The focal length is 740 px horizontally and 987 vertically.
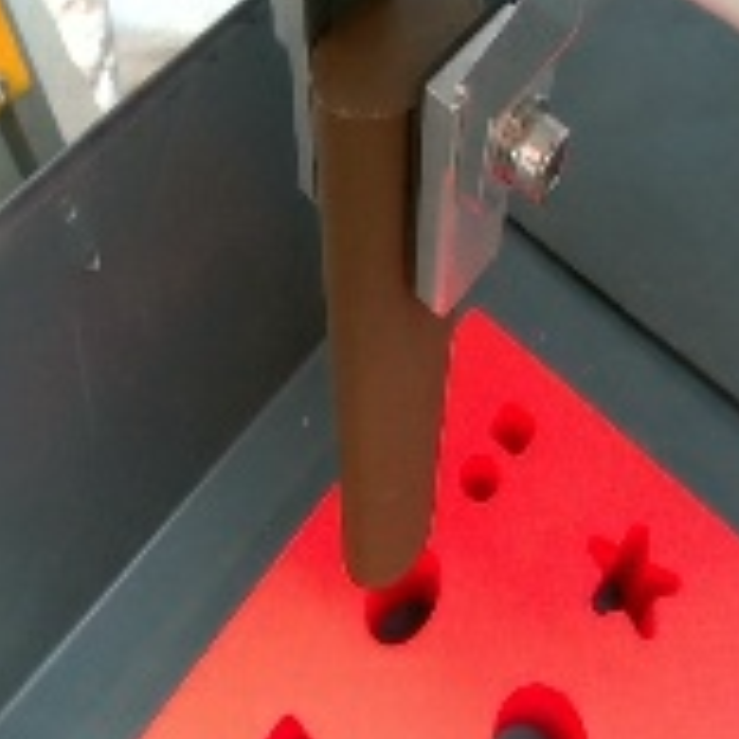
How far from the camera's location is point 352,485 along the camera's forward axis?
0.190m

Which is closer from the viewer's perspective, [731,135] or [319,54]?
[319,54]

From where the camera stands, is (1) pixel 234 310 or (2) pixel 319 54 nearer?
(2) pixel 319 54

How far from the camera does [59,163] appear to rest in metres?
0.287

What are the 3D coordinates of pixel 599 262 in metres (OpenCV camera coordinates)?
(0.130, -0.045, 0.421)

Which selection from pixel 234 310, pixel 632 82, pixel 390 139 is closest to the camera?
pixel 390 139

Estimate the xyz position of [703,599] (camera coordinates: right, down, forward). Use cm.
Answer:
(13.4, 6.9, 29.9)

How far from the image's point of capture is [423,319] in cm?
14.9

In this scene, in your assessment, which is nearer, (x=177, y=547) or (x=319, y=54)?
(x=319, y=54)

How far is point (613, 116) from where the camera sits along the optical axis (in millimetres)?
406

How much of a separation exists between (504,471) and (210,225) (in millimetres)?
159

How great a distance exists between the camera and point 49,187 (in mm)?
286

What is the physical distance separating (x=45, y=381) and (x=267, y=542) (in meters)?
0.123

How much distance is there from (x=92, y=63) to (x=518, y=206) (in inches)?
9.63

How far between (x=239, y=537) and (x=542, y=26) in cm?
29.7

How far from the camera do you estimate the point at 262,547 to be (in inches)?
14.55

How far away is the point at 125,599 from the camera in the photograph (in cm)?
36.1

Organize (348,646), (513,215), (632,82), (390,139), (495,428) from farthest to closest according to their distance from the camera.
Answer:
(513,215) > (632,82) > (495,428) > (348,646) > (390,139)

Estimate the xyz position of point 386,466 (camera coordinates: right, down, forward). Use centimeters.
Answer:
(0.4, 1.8, 18.2)

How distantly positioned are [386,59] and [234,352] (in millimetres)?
272

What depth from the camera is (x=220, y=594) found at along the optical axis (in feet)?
1.181

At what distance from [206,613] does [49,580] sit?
73mm

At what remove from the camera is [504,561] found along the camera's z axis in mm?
309
